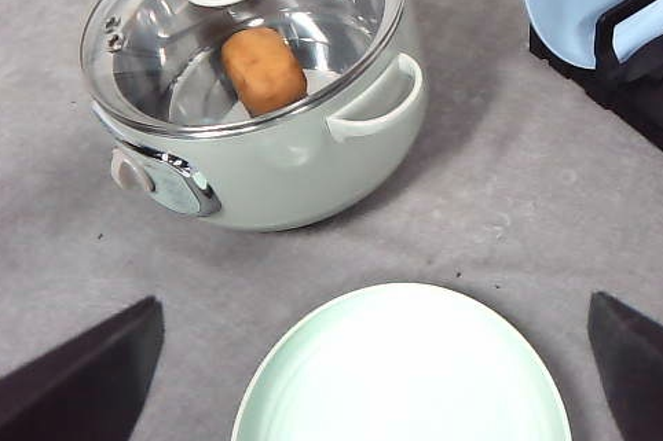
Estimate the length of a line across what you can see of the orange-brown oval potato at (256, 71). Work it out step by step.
Physical size ~ 5.1 cm
Edge pixels: (233, 83), (292, 54)
Apparent size = sqrt((292 - 233)**2 + (83 - 54)**2) = 66 px
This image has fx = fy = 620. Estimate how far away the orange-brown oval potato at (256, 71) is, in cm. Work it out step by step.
Depth = focal length * physical size / apparent size = 620 * 5.1 / 66 = 47.9 cm
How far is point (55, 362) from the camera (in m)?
0.096
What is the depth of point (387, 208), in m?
0.491
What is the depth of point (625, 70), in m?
0.502
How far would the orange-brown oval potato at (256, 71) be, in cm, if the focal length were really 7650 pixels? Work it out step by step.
Depth = focal length * physical size / apparent size = 7650 * 5.1 / 66 = 591.1 cm
